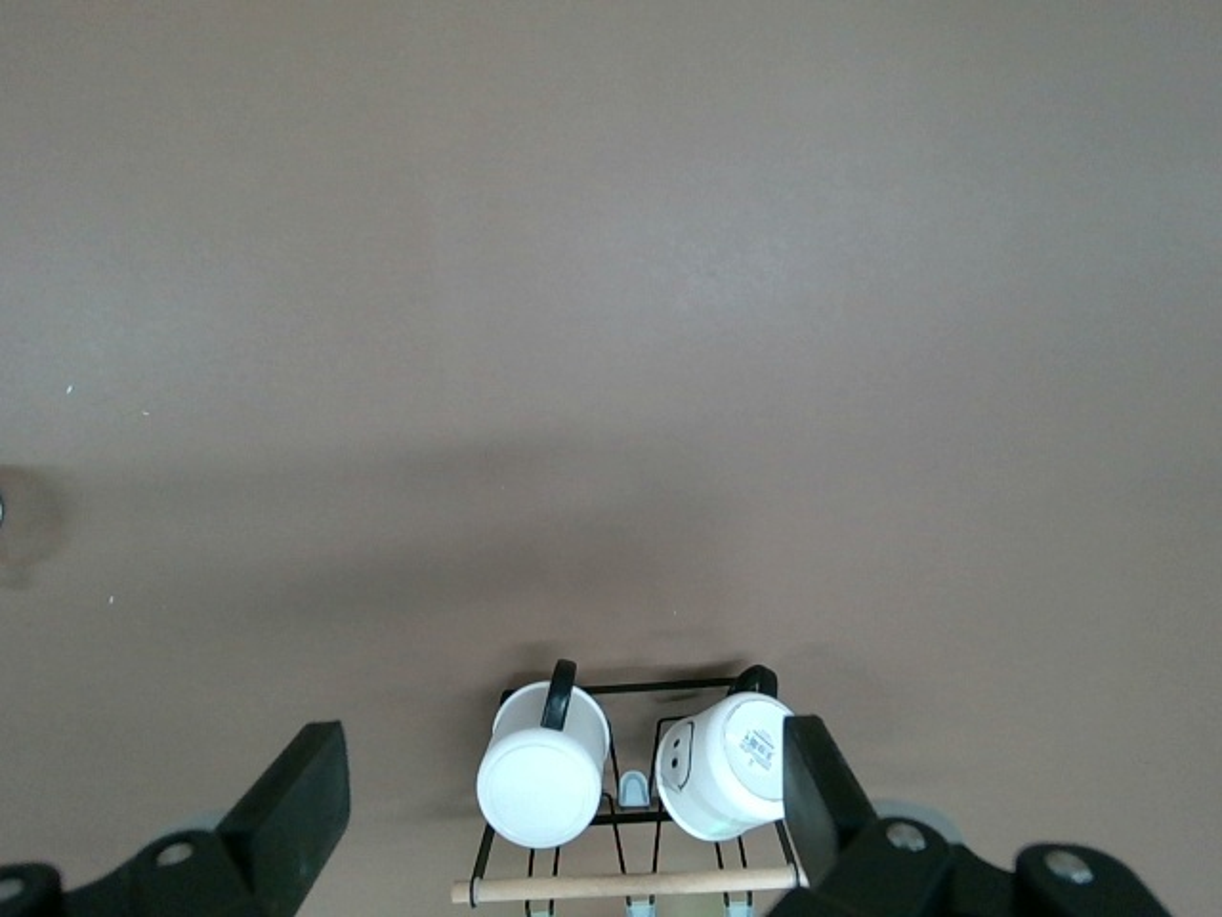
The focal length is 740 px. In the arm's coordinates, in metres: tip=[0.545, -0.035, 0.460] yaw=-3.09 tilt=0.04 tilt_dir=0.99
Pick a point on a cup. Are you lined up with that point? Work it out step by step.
Cup: pixel (541, 768)
Where the gripper would land: (610, 451)
Error right in the picture ≈ -0.046 m
Error up in the picture ≈ -0.184 m
Picture right, in the arm's axes = (cos(yaw), sin(yaw)) = (cos(-3.09), sin(-3.09)) = (-0.999, -0.052)
Picture up, in the arm's axes = (-sin(yaw), cos(yaw)) = (0.052, -0.999)
Move = error right × picture right + error up × picture up = -0.046 × (-0.999, -0.052) + (-0.184) × (0.052, -0.999) = (0.036, 0.186) m
New position = tip + move = (0.545, -0.035) + (0.036, 0.186) = (0.581, 0.151) m
Length of the move = √(0.036² + 0.186²) = 0.189 m
Lined up (within 0.02 m)? 0.189 ≥ 0.02, so no
